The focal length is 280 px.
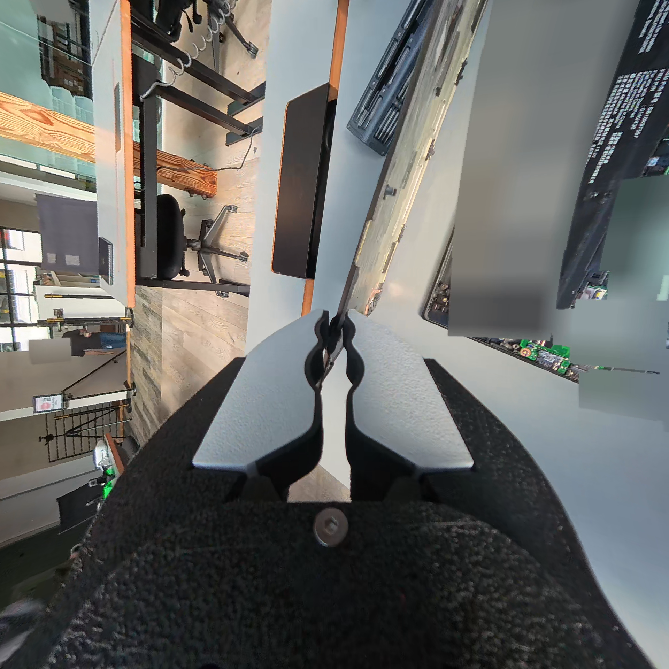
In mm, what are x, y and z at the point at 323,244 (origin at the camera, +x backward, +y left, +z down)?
(-392, 16, -126)

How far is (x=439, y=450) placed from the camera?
0.217 ft

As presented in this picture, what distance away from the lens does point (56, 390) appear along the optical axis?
15.573 feet

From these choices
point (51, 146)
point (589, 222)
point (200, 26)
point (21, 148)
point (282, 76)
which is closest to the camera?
point (589, 222)

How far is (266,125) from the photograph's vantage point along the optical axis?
1.540 ft

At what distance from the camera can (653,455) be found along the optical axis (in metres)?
0.19

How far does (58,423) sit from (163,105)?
208.68 inches

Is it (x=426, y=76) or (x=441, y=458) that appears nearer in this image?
(x=441, y=458)

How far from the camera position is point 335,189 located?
0.37 m

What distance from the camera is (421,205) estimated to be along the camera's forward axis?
0.29 metres

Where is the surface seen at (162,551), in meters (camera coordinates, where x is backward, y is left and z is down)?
(-0.046, 0.028, 0.036)

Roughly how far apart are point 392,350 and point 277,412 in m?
0.04

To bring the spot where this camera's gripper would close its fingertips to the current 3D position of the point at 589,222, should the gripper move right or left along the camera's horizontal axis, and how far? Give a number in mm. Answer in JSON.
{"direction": "right", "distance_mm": 178}

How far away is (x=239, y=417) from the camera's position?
0.241ft

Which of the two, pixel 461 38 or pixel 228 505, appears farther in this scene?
pixel 461 38

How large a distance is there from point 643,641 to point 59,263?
2523 millimetres

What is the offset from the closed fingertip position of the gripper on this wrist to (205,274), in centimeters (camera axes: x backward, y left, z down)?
(-221.2, 108.0, -49.1)

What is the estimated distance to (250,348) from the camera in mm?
548

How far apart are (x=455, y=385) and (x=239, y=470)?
6.2cm

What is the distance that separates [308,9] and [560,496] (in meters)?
0.63

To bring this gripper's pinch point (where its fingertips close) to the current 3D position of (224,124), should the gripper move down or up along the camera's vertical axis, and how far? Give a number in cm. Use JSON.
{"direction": "up", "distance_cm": 129.4}

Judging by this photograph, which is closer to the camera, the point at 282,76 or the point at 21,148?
the point at 282,76

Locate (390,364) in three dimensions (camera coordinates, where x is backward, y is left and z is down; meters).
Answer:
(-0.091, -0.018, 0.010)

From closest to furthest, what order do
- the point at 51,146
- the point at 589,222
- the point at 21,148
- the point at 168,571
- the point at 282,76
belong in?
the point at 168,571
the point at 589,222
the point at 282,76
the point at 51,146
the point at 21,148

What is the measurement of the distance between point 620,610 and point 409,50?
47.7 cm

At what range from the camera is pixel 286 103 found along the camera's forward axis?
43.0cm

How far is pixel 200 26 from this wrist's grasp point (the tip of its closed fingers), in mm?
3357
